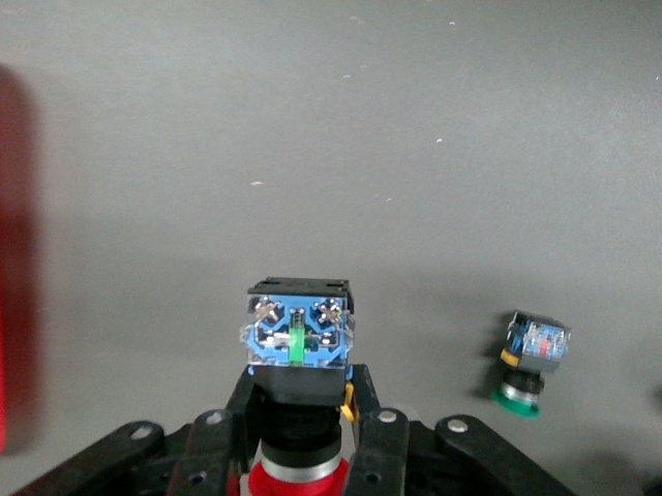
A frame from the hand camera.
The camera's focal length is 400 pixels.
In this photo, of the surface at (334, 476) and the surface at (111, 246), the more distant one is the surface at (111, 246).
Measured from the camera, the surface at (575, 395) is 349mm away.
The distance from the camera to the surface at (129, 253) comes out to 321mm.
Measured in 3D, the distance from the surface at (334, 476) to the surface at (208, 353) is 216mm.
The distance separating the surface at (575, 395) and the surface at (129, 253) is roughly 398mm.
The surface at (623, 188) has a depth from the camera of 313mm.
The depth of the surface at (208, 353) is 340mm.
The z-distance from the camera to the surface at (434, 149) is 306mm.
